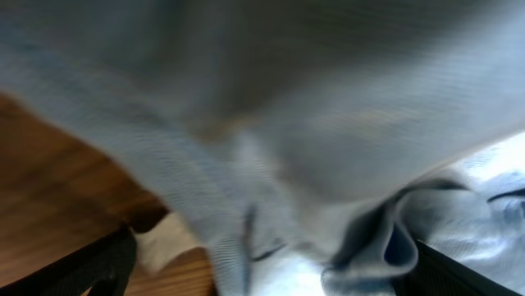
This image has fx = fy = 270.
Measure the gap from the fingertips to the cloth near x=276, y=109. About 5 cm from the cloth near x=276, y=109.
